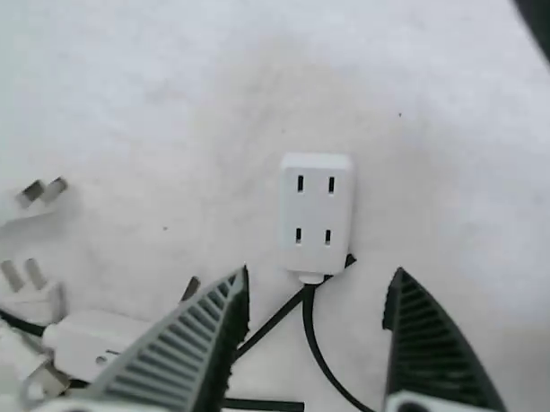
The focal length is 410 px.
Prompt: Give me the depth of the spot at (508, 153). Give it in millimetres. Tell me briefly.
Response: It's about 163 millimeters away.

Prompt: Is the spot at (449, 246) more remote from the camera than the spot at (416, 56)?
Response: yep

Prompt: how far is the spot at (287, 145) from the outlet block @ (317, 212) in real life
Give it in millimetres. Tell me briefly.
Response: It's about 31 millimeters.

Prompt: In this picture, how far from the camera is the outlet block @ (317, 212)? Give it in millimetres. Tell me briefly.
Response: Roughly 171 millimeters.

